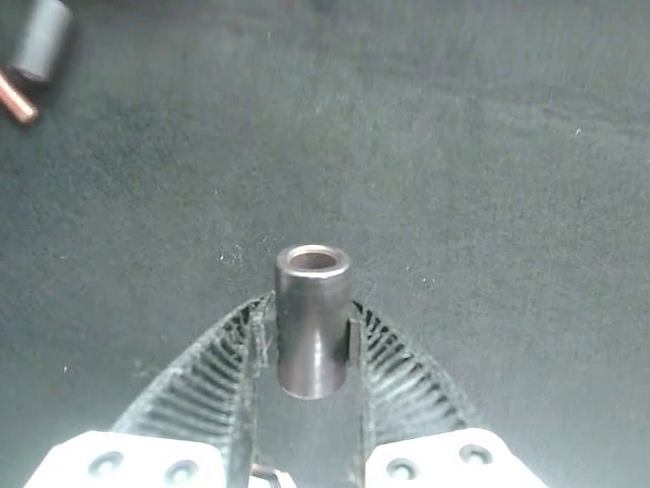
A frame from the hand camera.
What is the Euclidean distance between the dark sleeve at <314, 324> and point <284, 172> (cm)? Answer in JSON.
Answer:
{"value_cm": 13.2}
So how far away from us is the dark sleeve at <314, 324> in this picture (cm)? Answer in JSON.
Answer:
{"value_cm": 11.3}
how far away is point <603, 346> from the camera in this shot
I need it in cm. Answer in JSON.
Answer:
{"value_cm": 25.7}
